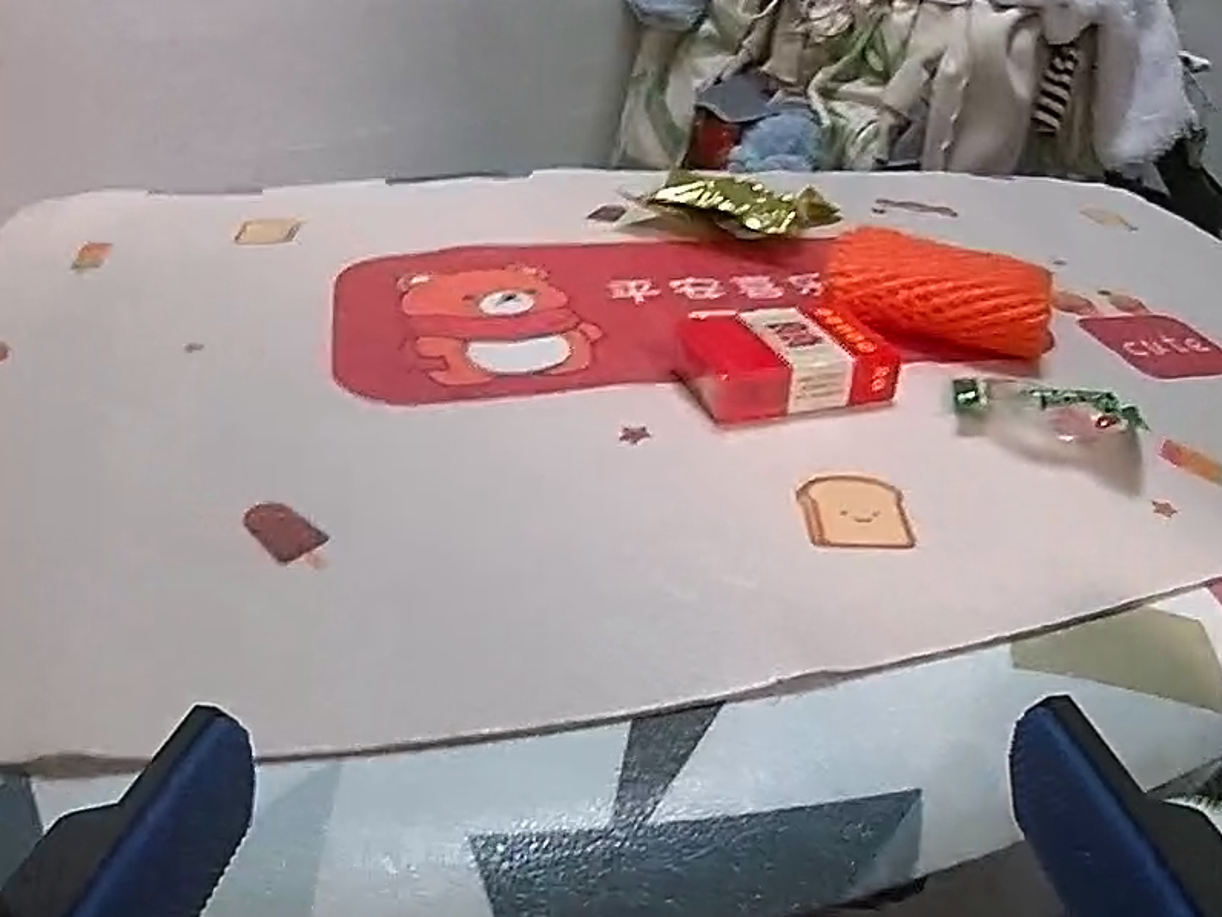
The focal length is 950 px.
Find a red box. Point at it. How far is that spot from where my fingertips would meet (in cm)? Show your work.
Where the fingertips would meet: pixel (622, 683), depth ~ 13.1 cm
Red box: pixel (805, 355), depth ~ 39.7 cm
Forward = object depth - fingertip depth = 39.7 - 13.1 = 26.6 cm
Right of the fingertips ~ 7.7 cm
Down from the fingertips ~ -7.0 cm
Straight-line distance = sqrt(forward**2 + right**2 + down**2) = sqrt(26.6**2 + 7.7**2 + (-7.0)**2) = 28.6 cm
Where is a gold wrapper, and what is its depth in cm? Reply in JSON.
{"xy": [754, 209], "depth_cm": 57.6}
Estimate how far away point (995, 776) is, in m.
0.247
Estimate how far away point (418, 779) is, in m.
0.233
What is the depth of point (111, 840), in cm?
7.9
